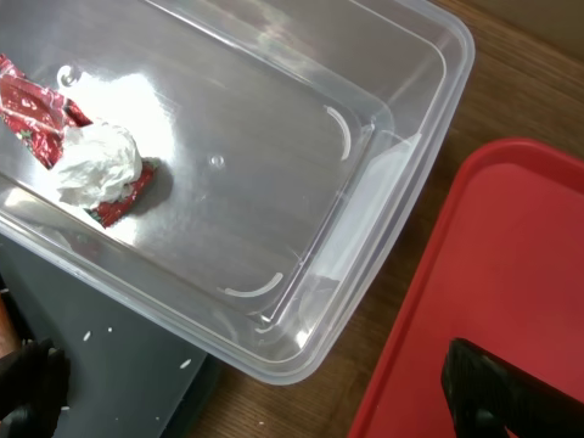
1. Is the red serving tray at (528, 284) located at the right of the gripper, in this picture?
A. No B. Yes
B
2. If the end effector travels 0.3 meters straight along where it's pointed, does it stop short of the red serving tray at (528, 284)?
A. No B. Yes
A
